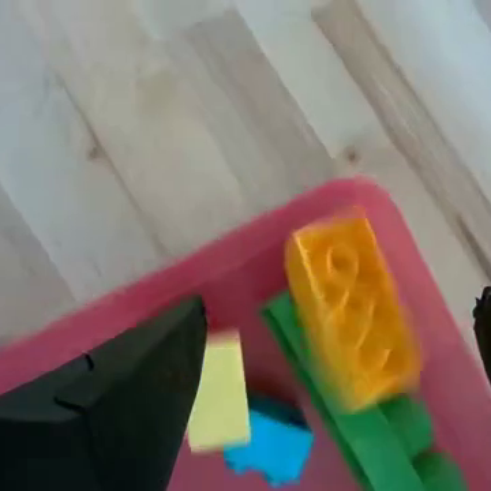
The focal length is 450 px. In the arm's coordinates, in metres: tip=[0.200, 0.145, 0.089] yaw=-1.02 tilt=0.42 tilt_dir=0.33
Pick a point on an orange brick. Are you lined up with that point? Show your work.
Orange brick: pixel (352, 313)
Where the gripper would land: (323, 300)
Offset right in the image ≈ 0.011 m
Offset up in the image ≈ -0.005 m
Image right, in the arm's axes = (cos(yaw), sin(yaw)) = (cos(-1.02), sin(-1.02)) = (0.523, -0.852)
Image up, in the arm's axes = (-sin(yaw), cos(yaw)) = (0.852, 0.523)
Move = offset right × image right + offset up × image up = 0.011 × (0.523, -0.852) + (-0.005) × (0.852, 0.523) = (0.001, -0.012) m
Goal = tip + move = (0.200, 0.145) + (0.001, -0.012) = (0.201, 0.133) m
Distance to move = √(0.001² + (-0.012)²) = 0.012 m
Lined up (within 0.02 m)? 0.012 < 0.02, so yes
